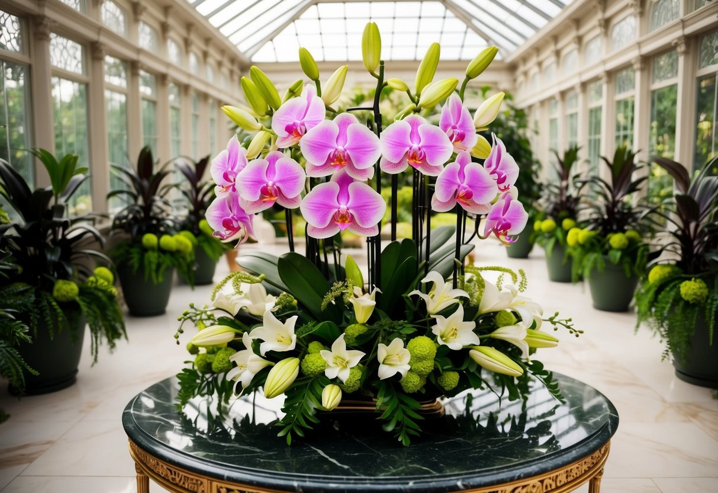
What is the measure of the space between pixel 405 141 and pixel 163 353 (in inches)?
137

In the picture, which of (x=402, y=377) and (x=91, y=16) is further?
(x=91, y=16)

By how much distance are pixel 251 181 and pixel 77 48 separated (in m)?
5.57

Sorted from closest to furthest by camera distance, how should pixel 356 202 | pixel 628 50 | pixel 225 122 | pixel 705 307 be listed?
pixel 356 202 < pixel 705 307 < pixel 628 50 < pixel 225 122

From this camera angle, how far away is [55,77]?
17.9 feet

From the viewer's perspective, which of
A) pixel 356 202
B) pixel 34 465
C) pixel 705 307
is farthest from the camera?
pixel 705 307

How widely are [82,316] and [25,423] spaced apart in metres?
0.67

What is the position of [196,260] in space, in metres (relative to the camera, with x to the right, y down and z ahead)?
(-1.69, 0.14, 6.70)

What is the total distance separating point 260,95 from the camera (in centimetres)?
126

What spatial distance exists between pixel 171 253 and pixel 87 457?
8.82 feet

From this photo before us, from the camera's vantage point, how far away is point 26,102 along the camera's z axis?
491 cm

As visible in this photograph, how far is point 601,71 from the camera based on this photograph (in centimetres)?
848

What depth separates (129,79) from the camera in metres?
7.33

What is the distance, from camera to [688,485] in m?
2.39

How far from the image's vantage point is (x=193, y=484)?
3.82ft

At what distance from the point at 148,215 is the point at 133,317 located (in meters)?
0.85

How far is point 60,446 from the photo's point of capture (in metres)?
2.74

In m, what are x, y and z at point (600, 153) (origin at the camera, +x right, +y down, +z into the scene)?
(3.25, -1.25, 8.67)

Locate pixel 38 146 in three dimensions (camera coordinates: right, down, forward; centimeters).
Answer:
(-246, -77, 495)

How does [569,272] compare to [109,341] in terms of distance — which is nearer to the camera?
[109,341]

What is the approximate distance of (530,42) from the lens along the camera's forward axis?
452 inches

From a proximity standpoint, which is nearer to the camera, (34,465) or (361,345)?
(361,345)

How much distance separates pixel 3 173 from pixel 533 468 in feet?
10.0
